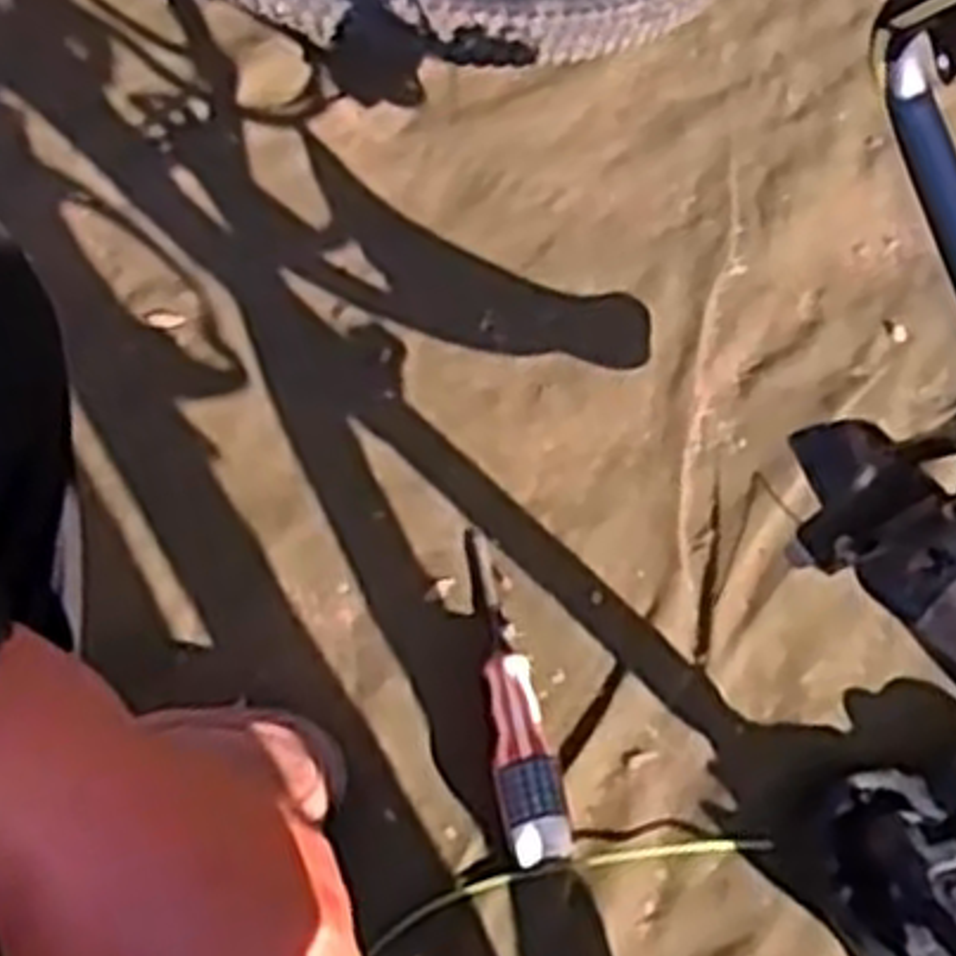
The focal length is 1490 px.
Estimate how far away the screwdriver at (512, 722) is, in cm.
81.9
